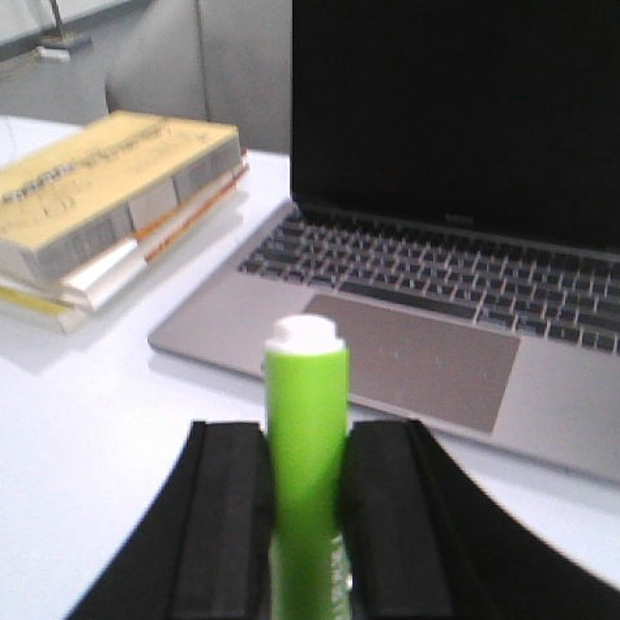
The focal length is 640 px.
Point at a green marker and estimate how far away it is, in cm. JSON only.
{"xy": [307, 379], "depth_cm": 10.2}
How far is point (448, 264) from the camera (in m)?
0.46
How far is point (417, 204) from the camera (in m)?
0.51
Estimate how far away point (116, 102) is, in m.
0.89
